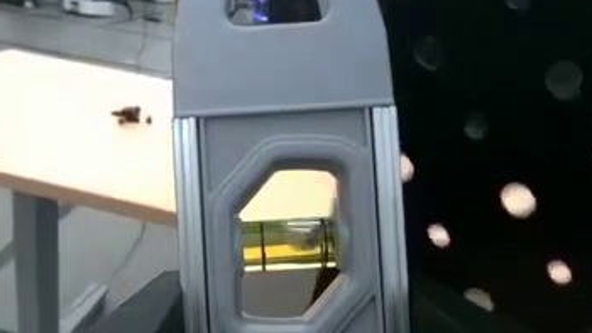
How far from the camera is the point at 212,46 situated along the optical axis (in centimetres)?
9.5

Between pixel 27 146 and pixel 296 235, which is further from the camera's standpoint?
pixel 27 146

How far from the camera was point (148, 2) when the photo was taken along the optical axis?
440.3cm

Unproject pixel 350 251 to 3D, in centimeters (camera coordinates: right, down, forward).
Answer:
(0.9, 1.4, 9.1)

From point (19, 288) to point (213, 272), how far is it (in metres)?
1.30

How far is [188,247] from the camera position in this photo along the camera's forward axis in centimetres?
8.8

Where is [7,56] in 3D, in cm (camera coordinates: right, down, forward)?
(-75.3, -28.7, 139.2)

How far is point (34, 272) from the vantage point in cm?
117.4

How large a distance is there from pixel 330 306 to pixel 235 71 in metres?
0.04

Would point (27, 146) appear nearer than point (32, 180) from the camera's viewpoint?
No

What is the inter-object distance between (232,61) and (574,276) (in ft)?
0.27

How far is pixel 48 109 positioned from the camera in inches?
42.36

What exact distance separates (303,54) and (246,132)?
0.02 meters

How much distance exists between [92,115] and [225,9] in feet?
3.49

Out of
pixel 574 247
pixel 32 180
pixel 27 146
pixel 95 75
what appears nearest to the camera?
pixel 574 247

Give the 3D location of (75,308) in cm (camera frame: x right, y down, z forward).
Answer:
(-64.8, 41.6, 153.2)

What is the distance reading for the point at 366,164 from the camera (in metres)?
0.09

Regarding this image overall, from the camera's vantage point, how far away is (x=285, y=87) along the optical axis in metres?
0.09

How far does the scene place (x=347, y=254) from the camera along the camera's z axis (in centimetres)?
9.2

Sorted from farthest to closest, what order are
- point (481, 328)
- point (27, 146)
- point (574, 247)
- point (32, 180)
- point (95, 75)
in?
point (95, 75)
point (27, 146)
point (32, 180)
point (574, 247)
point (481, 328)

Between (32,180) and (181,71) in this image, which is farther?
(32,180)

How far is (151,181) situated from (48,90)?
19.19 inches

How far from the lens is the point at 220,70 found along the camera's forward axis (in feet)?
0.31
